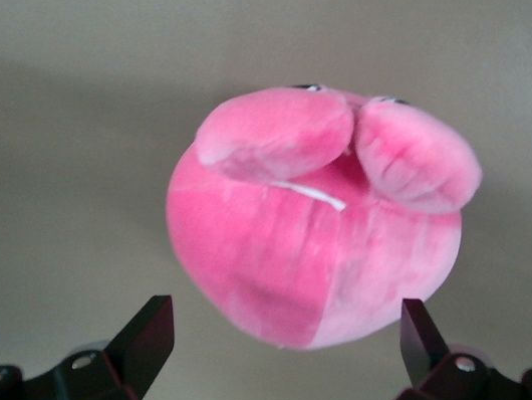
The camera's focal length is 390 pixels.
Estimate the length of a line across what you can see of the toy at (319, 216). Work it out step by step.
Actual size ≈ 17.0 cm
Edge pixels: (174, 170), (454, 260)
Apparent size = sqrt((454 - 174)^2 + (260 - 170)^2) = 294 px
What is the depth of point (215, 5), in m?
0.29
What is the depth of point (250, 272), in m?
0.19
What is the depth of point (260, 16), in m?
0.29
